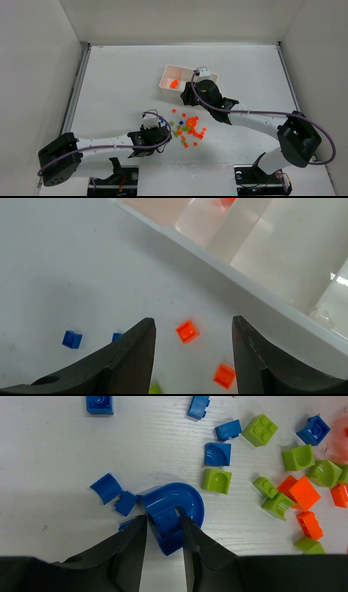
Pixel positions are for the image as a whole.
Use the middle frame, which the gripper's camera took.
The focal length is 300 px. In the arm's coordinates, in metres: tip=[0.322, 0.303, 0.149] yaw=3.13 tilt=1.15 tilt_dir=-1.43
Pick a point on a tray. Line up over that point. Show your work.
Tray: pixel (188, 246)
Where the gripper would land: (243, 338)
Offset right in the image ≈ -0.013 m
Offset up in the image ≈ 0.053 m
Image right, in the arm's axes = (cos(yaw), sin(yaw)) = (cos(3.13), sin(3.13)) = (-1.000, 0.012)
Image up, in the arm's axes = (-sin(yaw), cos(yaw)) = (-0.012, -1.000)
Move = offset right × image right + offset up × image up = -0.013 × (-1.000, 0.012) + 0.053 × (-0.012, -1.000) = (0.012, -0.053) m
Goal = tip + move = (0.322, 0.303) + (0.012, -0.053) = (0.334, 0.250) m
Distance to move = √(0.012² + (-0.053)²) = 0.054 m
Lined up before moving (within 0.02 m)? 0.054 ≥ 0.02, so no
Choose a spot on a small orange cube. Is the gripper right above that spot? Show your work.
Small orange cube: pixel (185, 331)
Where the gripper would land: (243, 338)
Offset right in the image ≈ -0.053 m
Offset up in the image ≈ 0.009 m
Image right, in the arm's axes = (cos(yaw), sin(yaw)) = (cos(3.13), sin(3.13)) = (-1.000, 0.012)
Image up, in the arm's axes = (-sin(yaw), cos(yaw)) = (-0.012, -1.000)
Move = offset right × image right + offset up × image up = -0.053 × (-1.000, 0.012) + 0.009 × (-0.012, -1.000) = (0.053, -0.010) m
Goal = tip + move = (0.322, 0.303) + (0.053, -0.010) = (0.375, 0.293) m
Distance to move = √(0.053² + (-0.010)²) = 0.054 m
Lined up (within 0.02 m)? 0.054 ≥ 0.02, so no
